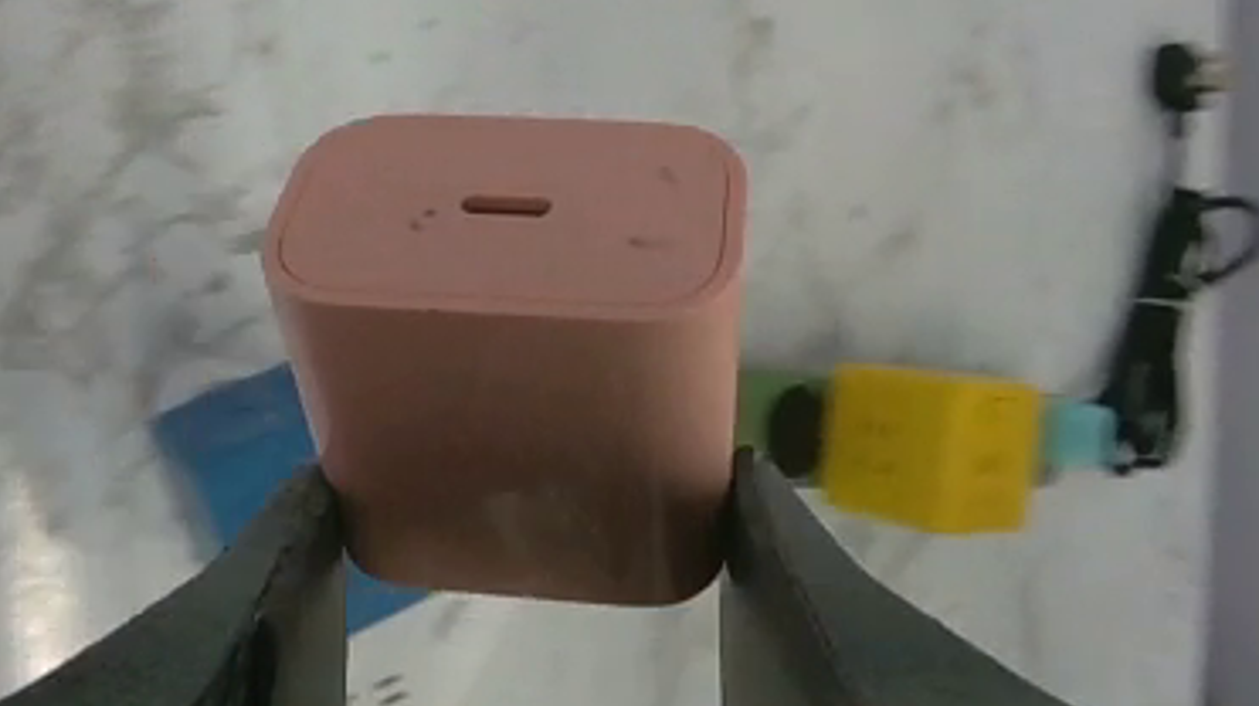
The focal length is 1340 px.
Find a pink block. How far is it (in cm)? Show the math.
Position in the image: (503, 290)
Opposite edges: (291, 344), (735, 369)
Span in pixels = sqrt((735 - 291)^2 + (369 - 344)^2) = 445 px
Real span: about 3.9 cm
Distance from the camera = focal length * real span / span in pixels = 1340 * 3.9 / 445 = 11.7 cm
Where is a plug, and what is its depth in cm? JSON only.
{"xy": [1189, 76], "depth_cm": 73.6}
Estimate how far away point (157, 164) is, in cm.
39.1
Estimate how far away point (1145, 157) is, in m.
0.749
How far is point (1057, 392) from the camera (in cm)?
70.2
